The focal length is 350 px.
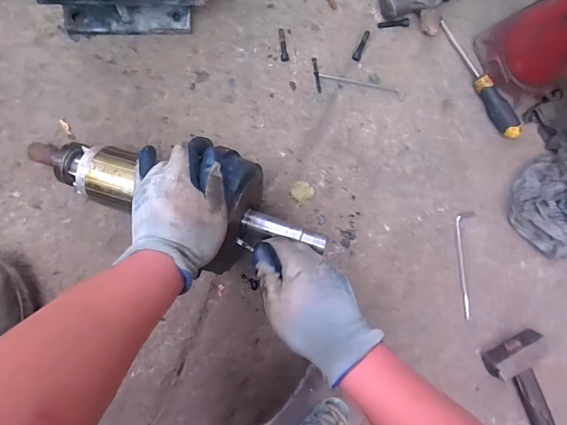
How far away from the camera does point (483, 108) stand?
23.15 inches

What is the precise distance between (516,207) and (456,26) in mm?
320

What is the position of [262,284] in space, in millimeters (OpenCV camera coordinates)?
(-22, 76, 369)

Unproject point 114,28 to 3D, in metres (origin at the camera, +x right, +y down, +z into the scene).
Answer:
(-0.242, -0.264, 0.504)

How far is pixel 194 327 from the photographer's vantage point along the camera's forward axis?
0.561 metres

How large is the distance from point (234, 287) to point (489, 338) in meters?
0.471

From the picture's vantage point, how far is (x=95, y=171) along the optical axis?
445 millimetres

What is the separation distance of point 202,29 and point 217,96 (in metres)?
0.104

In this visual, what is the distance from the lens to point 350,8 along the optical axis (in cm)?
55.6

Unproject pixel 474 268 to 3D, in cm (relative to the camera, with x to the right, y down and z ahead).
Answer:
(33.5, 9.8, 61.7)

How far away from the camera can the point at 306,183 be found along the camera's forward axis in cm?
55.4

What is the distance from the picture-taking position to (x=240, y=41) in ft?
1.766

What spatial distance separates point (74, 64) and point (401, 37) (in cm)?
50.4

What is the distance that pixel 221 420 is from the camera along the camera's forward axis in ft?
1.904

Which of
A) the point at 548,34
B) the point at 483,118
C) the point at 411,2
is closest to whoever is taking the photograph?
the point at 548,34

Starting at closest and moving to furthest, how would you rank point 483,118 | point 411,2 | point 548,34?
point 548,34 < point 411,2 < point 483,118

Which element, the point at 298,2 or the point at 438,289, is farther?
the point at 438,289

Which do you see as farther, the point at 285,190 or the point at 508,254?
the point at 508,254

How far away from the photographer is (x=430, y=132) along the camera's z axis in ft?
1.919

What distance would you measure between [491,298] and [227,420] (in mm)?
505

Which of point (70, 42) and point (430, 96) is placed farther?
point (430, 96)

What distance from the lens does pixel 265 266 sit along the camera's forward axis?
14.80 inches

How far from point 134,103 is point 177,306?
1.046 feet
